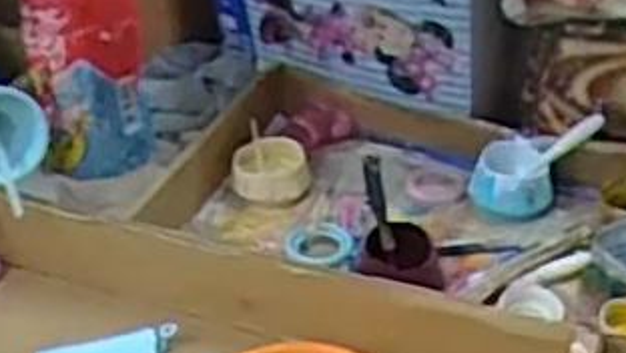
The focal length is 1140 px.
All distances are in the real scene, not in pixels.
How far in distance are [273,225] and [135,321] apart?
108 millimetres

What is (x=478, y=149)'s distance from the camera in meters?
0.691

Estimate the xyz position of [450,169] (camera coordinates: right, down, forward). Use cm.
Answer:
(8.4, -0.4, 70.5)

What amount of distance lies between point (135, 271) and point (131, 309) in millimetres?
20

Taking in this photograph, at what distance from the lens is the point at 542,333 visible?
0.522 metres

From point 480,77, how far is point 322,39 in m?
0.105

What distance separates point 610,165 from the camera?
0.671 metres

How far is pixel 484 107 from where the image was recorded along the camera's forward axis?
76.1 cm

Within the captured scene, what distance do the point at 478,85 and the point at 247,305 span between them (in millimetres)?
240

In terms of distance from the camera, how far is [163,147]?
0.723m

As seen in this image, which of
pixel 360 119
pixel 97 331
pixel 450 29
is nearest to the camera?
pixel 97 331

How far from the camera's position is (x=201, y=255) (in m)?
0.569

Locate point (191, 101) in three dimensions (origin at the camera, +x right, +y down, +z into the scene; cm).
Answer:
(-7.5, -4.7, 70.7)

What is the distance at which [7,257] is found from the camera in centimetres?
63.5

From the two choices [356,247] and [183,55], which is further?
[183,55]

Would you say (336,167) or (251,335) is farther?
(336,167)

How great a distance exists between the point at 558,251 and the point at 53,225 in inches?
10.78

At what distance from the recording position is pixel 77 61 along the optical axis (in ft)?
1.924

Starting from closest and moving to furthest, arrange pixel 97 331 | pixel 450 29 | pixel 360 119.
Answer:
pixel 97 331 < pixel 450 29 < pixel 360 119

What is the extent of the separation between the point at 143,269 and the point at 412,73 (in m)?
0.209

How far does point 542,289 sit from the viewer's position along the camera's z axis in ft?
1.949

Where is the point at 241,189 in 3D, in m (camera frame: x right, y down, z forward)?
(-0.042, 0.008, 0.669)

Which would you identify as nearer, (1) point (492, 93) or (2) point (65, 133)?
(2) point (65, 133)
